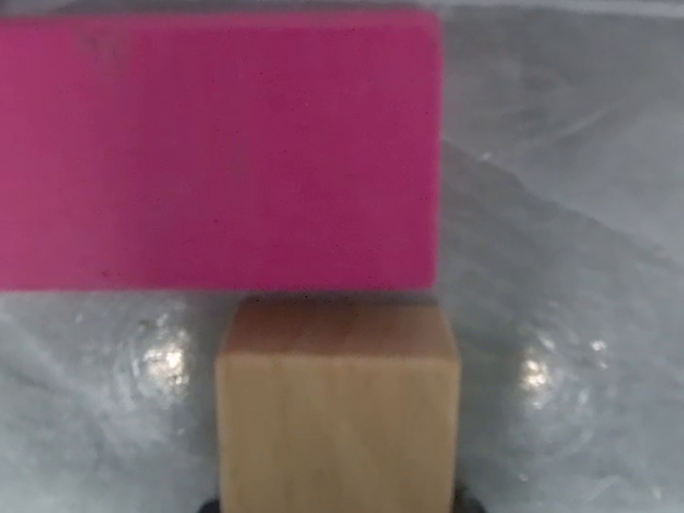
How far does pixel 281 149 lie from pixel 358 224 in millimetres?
12

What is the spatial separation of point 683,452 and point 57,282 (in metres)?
0.090

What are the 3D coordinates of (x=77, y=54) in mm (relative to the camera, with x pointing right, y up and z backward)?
(-28, 20, -62)

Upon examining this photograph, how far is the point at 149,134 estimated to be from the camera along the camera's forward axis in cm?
6.6

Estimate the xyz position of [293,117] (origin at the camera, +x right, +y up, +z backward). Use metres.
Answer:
(-0.005, 0.014, -0.065)

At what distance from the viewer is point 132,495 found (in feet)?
0.322

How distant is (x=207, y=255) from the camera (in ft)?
0.236

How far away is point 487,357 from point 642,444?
0.087 feet

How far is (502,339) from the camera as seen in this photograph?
0.295 ft

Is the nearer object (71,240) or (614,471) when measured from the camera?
(71,240)

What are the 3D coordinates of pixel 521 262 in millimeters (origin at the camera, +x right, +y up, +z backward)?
(24, 0, -86)

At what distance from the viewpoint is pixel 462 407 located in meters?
0.094

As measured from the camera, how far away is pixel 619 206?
0.084 metres

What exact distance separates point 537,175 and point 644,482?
48 mm

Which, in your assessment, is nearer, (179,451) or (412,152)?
(412,152)

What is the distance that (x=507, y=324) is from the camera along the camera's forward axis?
0.089 meters

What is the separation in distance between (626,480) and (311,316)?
0.053 m

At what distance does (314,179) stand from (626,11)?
0.043 meters

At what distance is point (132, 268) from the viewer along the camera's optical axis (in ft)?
0.235

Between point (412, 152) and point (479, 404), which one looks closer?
point (412, 152)

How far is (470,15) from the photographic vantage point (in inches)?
2.94
